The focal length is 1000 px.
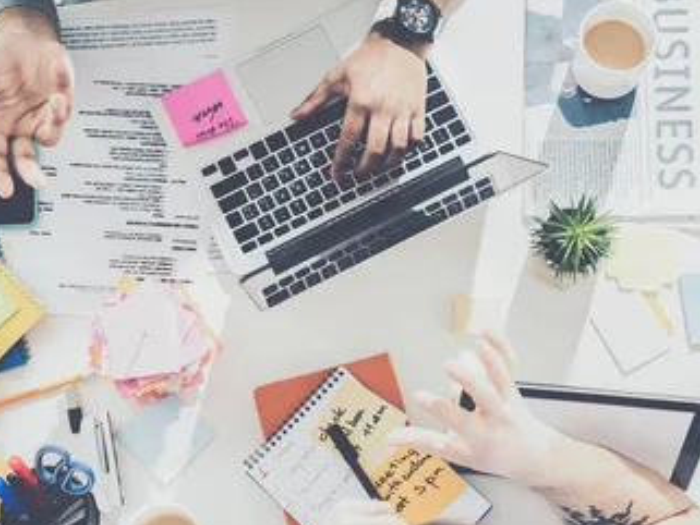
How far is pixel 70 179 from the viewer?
4.07 feet

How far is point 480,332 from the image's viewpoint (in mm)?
1231

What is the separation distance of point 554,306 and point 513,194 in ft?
0.48

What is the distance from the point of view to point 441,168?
126 cm

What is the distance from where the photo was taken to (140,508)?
1.19 metres

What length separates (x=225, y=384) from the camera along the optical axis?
1219 millimetres

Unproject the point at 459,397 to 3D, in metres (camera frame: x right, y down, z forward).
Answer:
(0.13, 0.16, 1.22)

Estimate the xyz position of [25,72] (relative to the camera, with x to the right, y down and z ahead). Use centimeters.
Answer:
(-40, -23, 119)

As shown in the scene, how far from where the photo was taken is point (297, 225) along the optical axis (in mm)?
1232

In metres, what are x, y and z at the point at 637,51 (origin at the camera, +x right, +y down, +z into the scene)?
(0.35, -0.26, 1.27)

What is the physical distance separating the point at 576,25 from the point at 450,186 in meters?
0.27

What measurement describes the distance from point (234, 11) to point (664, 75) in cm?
55

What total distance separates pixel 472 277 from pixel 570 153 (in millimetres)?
201

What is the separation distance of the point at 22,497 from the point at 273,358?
338mm

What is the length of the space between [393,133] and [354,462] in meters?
0.40

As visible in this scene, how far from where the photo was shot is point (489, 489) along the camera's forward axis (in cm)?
122

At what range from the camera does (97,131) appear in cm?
125

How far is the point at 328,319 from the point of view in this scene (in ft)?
4.05
